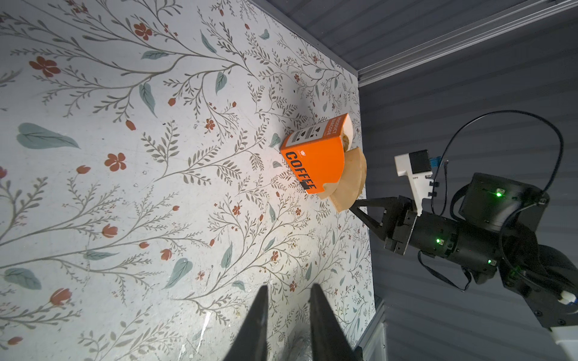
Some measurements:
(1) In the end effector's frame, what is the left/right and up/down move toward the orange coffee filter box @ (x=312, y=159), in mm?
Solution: Right: 44 mm, then down: 34 mm
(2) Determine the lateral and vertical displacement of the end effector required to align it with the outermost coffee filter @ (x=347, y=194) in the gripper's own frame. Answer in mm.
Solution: Right: 106 mm, then down: 91 mm
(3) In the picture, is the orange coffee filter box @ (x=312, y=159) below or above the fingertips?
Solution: Above
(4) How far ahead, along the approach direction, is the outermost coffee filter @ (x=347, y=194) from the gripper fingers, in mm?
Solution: 243 mm
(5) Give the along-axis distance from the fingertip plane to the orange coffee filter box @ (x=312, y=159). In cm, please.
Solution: 25.4 cm
